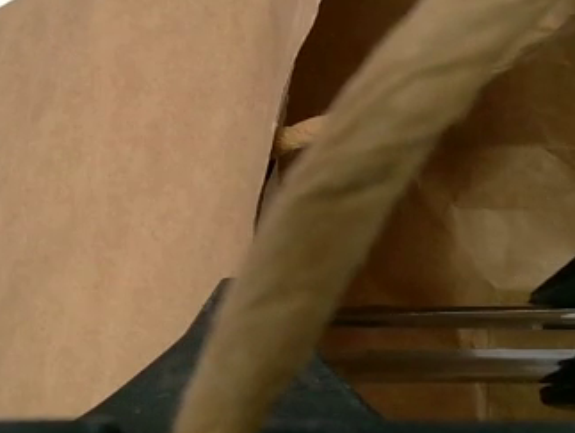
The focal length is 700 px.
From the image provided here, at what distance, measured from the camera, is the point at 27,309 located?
7.15 inches

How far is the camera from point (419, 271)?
0.819 ft

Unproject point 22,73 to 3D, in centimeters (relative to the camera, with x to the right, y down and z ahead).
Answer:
(-8.4, -4.5, 21.9)

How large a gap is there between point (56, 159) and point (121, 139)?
0.089 feet

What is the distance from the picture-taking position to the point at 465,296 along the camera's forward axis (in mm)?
248

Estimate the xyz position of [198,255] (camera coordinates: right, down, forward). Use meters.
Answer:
(-0.019, 0.008, 0.151)

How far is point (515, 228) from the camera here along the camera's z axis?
245mm

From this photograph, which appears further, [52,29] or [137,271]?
[52,29]

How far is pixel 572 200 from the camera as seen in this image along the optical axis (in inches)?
9.25

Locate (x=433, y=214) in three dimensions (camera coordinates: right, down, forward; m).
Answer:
(0.052, -0.001, 0.250)

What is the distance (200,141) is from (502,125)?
0.12 m

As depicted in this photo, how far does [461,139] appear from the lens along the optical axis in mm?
242

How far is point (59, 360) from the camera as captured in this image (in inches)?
6.65

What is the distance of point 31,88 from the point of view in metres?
0.21

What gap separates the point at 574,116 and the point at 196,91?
0.404ft

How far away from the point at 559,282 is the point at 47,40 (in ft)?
0.55

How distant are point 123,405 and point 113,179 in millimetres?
104

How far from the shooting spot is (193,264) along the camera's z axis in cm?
15.1
